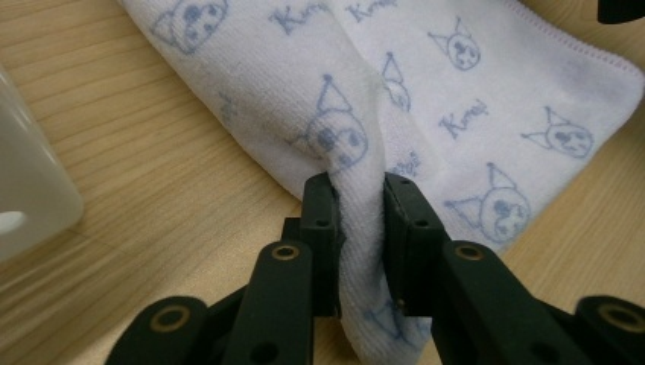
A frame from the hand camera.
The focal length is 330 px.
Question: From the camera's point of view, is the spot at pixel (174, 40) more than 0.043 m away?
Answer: yep

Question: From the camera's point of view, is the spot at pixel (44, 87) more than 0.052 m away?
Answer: yep

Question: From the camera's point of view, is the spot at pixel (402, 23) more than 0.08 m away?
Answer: yep

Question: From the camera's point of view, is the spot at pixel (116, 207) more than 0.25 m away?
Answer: nope

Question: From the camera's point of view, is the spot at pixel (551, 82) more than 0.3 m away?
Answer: nope

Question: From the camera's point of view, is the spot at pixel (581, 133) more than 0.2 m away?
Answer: nope

